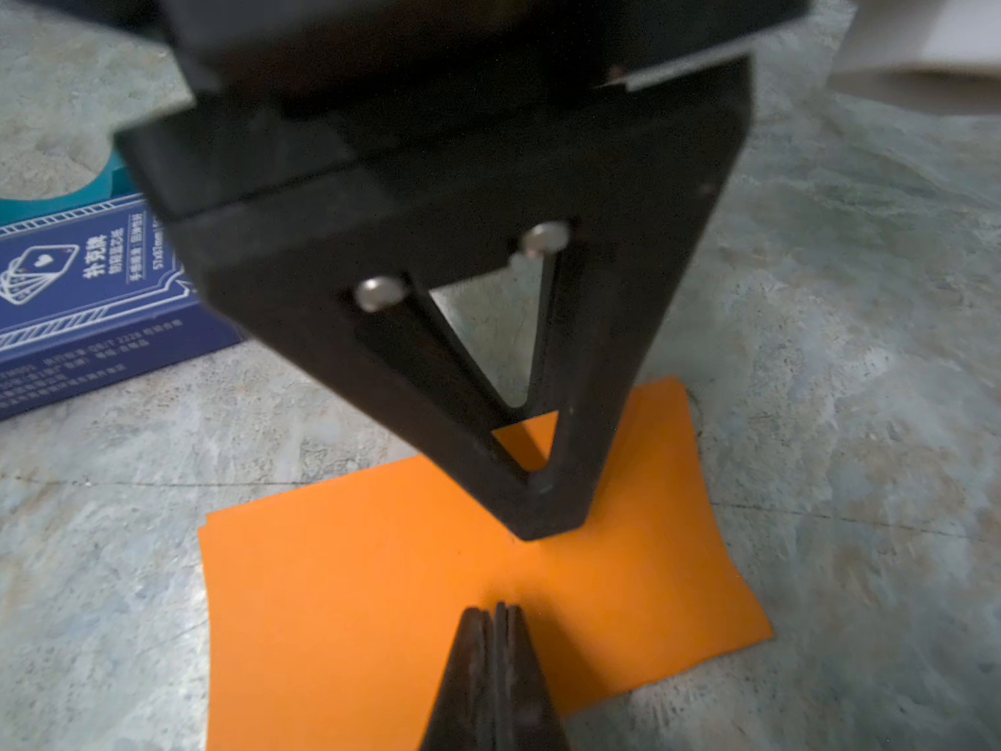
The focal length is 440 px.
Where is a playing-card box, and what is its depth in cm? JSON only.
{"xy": [24, 314], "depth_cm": 12.3}
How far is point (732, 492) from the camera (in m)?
0.11
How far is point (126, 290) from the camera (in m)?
0.13
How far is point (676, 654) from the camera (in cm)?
9.5
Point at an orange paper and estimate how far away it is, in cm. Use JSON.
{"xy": [349, 565], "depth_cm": 10.2}
